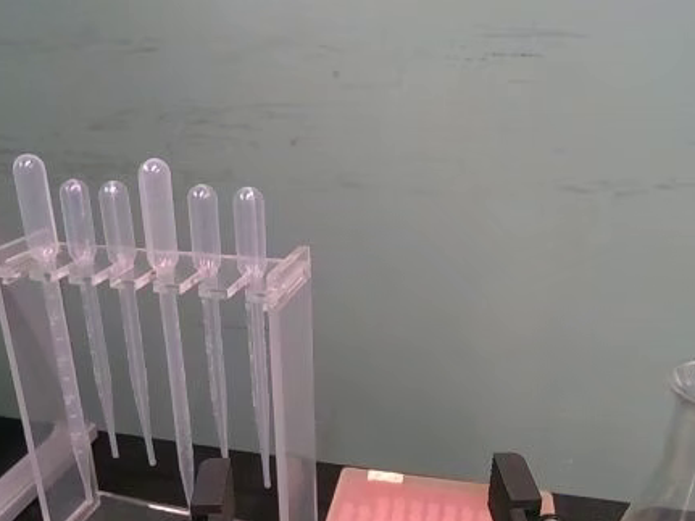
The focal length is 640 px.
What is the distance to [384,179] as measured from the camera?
0.660 meters

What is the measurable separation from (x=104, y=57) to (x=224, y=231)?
0.229 meters

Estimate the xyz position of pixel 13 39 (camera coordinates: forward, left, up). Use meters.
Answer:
(0.696, 0.375, 0.248)

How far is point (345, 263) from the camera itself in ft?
2.310

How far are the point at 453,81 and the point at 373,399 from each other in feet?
1.220

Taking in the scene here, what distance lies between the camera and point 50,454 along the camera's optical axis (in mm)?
357

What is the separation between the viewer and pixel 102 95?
696 millimetres

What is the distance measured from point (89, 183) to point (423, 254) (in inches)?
15.66

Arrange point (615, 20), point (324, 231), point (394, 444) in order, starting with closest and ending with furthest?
point (615, 20), point (324, 231), point (394, 444)

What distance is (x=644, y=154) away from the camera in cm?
60.5

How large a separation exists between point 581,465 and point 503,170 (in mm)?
356

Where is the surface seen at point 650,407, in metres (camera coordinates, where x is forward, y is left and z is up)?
(0.691, -0.324, -0.158)

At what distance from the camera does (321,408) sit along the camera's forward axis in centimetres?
77.8

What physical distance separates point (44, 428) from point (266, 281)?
0.580ft

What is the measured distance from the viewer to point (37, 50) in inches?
27.36

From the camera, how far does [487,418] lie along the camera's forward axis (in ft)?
2.406

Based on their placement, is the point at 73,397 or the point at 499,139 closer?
the point at 73,397

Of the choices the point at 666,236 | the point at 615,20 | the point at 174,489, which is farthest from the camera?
the point at 666,236

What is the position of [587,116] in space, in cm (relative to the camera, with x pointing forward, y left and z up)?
(60.3, -22.2, 13.3)

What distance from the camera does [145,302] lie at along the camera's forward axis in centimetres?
75.9

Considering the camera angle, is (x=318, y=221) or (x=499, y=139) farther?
(x=318, y=221)

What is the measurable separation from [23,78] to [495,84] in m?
0.521

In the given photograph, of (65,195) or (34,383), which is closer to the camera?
(65,195)
